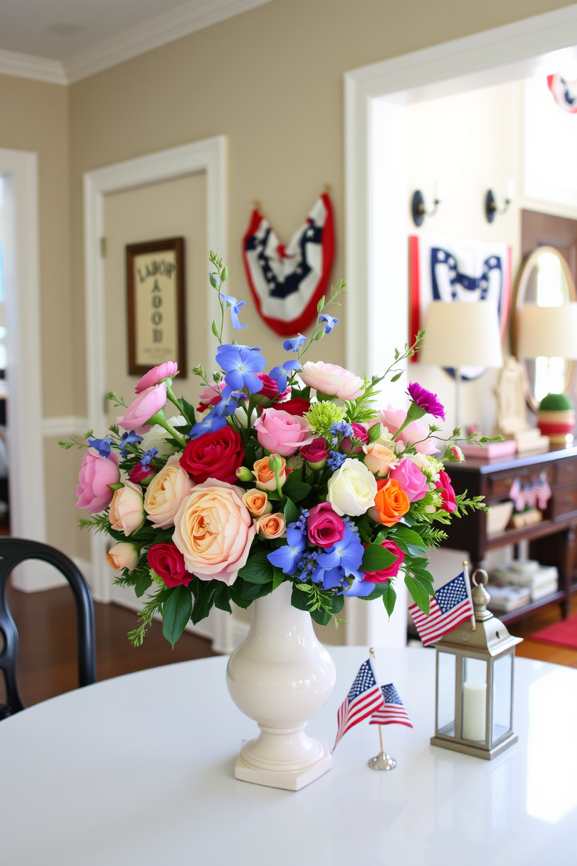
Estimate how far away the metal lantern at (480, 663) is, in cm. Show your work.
Opposite edges: (480, 569), (473, 756)
Actual size: about 26.8 cm
Apparent size = sqrt((480 - 473)^2 + (756 - 569)^2) = 187 px
Focal length: about 820 px
Depth = focal length * actual size / apparent size = 820 * 26.8 / 187 = 117.5 cm
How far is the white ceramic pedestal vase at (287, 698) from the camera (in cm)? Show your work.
Opposite edges: (285, 581), (285, 789)
Actual size: about 27.9 cm
Apparent size = 789 - 581 = 208 px
Depth = focal length * actual size / apparent size = 820 * 27.9 / 208 = 110.0 cm
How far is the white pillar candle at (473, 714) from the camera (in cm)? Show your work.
Opposite edges: (475, 681), (473, 740)
Actual size: about 8.5 cm
Apparent size = sqrt((475 - 473)^2 + (740 - 681)^2) = 59 px
Depth = focal length * actual size / apparent size = 820 * 8.5 / 59 = 118.1 cm
